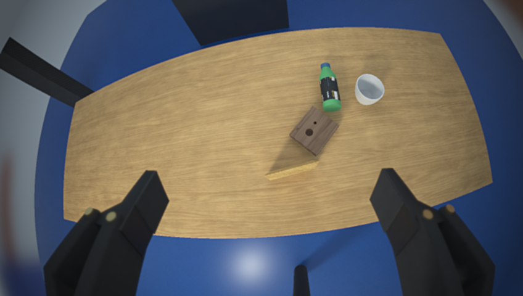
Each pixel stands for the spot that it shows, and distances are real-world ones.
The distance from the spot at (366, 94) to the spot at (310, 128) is 211 mm.
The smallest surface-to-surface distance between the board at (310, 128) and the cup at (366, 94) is 96 mm.
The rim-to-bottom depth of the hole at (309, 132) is 17 mm.
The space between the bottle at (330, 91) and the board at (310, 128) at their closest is 10 mm.
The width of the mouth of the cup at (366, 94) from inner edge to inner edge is 77 mm.
